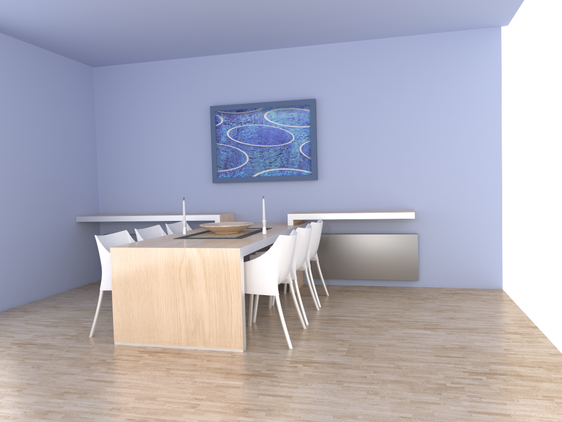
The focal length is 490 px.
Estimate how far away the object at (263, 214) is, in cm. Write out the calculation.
Endpoints: (263, 196), (264, 234)
Physical size ≈ 33.4 cm
Apparent size = √((264 - 263)² + (234 - 196)²) = 38 px
Depth = focal length · physical size / apparent size = 490 · 33.4 / 38 = 430.7 cm
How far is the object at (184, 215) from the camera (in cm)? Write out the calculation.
Endpoints: (184, 198), (184, 234)
Physical size ≈ 33.7 cm
Apparent size = 234 - 198 = 36 px
Depth = focal length · physical size / apparent size = 490 · 33.7 / 36 = 458.7 cm
